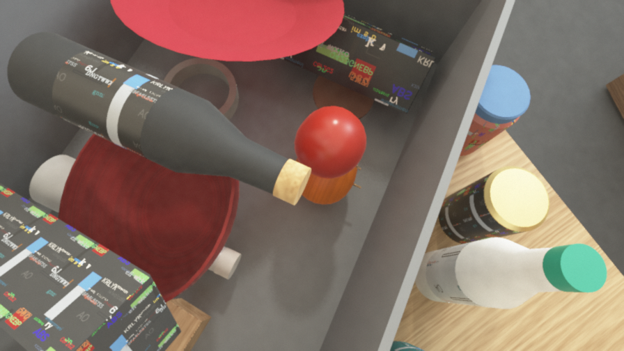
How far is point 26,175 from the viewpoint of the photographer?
1.386 ft

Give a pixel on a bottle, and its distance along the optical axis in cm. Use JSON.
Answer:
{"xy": [145, 115], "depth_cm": 25.6}

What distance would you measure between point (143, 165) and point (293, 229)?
0.604ft

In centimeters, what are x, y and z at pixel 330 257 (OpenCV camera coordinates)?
(2.2, 9.9, 44.6)

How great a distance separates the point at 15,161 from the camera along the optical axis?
1.310 feet

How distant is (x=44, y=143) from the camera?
1.399 feet

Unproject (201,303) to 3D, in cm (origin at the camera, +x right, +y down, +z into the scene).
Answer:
(-12.6, 14.7, 42.1)

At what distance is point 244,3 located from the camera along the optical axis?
1.309 ft

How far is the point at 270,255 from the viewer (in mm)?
442

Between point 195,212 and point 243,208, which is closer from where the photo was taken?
point 195,212

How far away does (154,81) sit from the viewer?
27.1cm

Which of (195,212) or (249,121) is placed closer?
(195,212)

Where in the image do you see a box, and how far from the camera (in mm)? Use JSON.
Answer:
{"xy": [370, 63], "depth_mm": 437}

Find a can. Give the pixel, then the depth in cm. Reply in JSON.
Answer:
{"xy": [495, 206], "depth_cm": 35.3}

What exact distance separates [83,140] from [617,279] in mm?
698

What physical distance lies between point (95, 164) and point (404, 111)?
34.7 cm

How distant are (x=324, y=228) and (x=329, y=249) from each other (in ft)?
0.085

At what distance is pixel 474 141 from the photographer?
1.458ft

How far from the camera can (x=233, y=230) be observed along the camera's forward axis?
0.447m

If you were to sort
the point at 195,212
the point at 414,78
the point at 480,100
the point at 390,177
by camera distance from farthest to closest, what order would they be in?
the point at 390,177 > the point at 414,78 > the point at 480,100 > the point at 195,212
